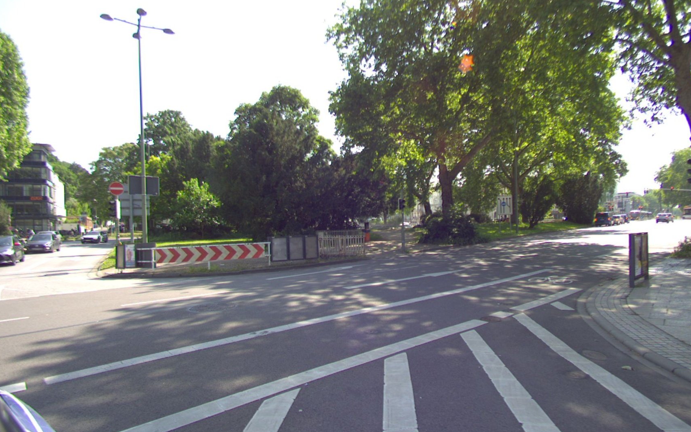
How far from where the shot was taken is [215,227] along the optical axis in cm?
4917

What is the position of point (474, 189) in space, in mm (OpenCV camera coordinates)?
(20958, -4221, 65350)

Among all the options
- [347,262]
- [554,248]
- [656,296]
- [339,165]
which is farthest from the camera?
[339,165]

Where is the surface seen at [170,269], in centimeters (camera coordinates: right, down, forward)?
(-666, 198, 1556)

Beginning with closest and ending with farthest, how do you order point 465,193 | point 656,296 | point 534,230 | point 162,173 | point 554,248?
point 656,296
point 554,248
point 534,230
point 162,173
point 465,193

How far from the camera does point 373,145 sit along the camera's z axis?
26766 mm

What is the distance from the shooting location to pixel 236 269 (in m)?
14.7

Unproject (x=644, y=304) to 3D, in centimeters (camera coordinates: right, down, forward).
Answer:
(502, 145, 663)

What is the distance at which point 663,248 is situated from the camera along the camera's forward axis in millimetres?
17052

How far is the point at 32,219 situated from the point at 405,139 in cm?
8201

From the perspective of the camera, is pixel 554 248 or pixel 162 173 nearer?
pixel 554 248

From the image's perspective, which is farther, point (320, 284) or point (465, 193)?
point (465, 193)

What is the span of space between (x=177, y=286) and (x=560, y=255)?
13731 millimetres

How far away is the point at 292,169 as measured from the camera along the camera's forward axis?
1063 inches

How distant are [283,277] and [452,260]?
6.60 metres

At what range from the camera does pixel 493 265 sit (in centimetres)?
1304

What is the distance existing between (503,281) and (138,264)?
1291 cm

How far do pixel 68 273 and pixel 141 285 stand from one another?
27.2 feet

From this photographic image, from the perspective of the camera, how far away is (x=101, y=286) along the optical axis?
39.3ft

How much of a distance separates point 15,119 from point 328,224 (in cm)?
5429

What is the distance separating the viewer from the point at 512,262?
13.8 metres

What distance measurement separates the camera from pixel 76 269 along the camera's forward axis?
63.2ft

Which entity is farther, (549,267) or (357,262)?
(357,262)
